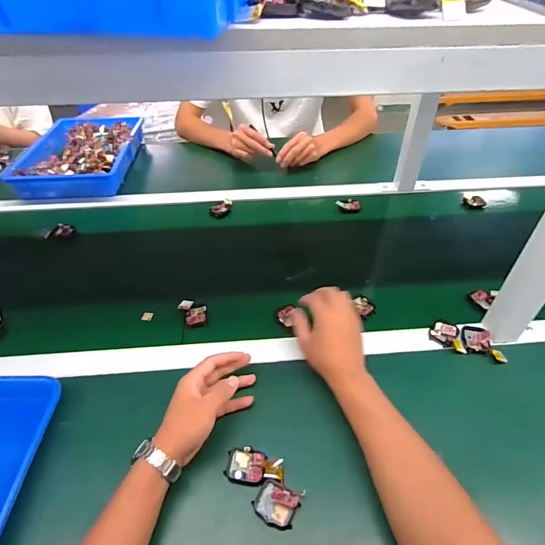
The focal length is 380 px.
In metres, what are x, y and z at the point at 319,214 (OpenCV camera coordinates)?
(0.110, -0.136, 0.876)

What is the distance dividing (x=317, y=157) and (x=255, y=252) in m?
0.288

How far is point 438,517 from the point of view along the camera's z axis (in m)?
0.350

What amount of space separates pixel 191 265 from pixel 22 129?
0.691 m

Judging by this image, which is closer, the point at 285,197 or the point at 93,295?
the point at 93,295

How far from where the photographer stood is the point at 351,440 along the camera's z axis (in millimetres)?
448

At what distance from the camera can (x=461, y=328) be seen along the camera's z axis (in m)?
0.572

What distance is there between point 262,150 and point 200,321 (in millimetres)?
483

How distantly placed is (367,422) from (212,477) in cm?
18.8

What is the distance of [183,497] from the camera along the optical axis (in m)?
0.417

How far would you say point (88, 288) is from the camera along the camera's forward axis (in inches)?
26.89

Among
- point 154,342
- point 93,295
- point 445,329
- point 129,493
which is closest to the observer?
point 129,493

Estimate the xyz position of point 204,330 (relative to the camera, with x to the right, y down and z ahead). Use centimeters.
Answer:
(-10.7, 9.1, 59.9)

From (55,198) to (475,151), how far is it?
3.703ft

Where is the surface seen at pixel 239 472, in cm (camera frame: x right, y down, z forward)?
(-3.8, 23.0, 43.9)

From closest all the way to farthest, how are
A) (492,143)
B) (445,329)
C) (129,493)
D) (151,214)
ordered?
(129,493) → (445,329) → (151,214) → (492,143)

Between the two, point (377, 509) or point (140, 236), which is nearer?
point (377, 509)

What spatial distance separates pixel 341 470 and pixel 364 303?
269 millimetres

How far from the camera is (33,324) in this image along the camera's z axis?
61.4cm

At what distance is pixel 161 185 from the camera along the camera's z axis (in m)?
1.125

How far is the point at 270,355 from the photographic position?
1.734 ft

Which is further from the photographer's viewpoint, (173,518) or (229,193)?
(229,193)

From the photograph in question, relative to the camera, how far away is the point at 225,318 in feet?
2.030
